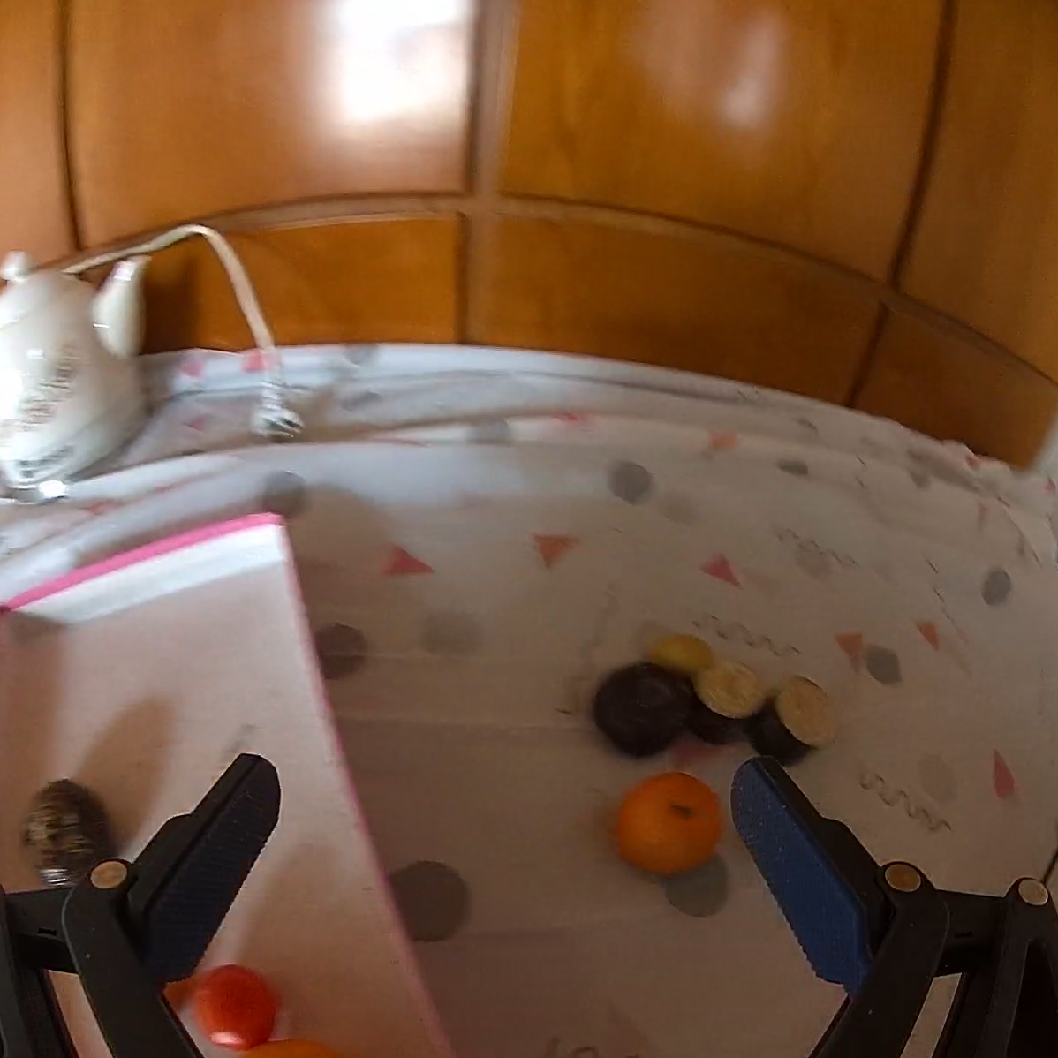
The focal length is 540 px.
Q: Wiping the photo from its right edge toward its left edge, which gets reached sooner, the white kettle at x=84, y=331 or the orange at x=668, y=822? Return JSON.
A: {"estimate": "the orange"}
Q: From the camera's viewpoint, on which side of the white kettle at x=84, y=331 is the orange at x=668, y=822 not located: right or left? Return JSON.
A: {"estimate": "left"}
